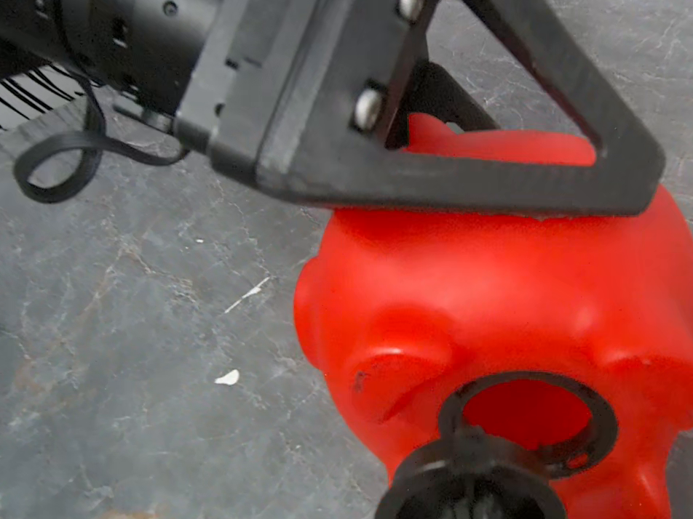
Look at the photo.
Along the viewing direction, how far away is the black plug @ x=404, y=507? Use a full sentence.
In camera coordinates, the black plug @ x=404, y=507 has a depth of 3.5 in.
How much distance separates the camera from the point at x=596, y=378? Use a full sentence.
The point at x=596, y=378 lies at roughly 3.7 in from the camera.
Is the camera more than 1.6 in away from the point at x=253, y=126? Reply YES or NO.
YES.
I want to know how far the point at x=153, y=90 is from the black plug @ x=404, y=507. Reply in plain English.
Straight-line distance, the point at x=153, y=90 to the black plug @ x=404, y=507: 4.8 in.
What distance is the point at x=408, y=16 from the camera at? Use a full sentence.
The camera is separated from the point at x=408, y=16 by 3.5 in.
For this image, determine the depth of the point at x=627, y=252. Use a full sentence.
The distance from the camera to the point at x=627, y=252 is 3.9 in.
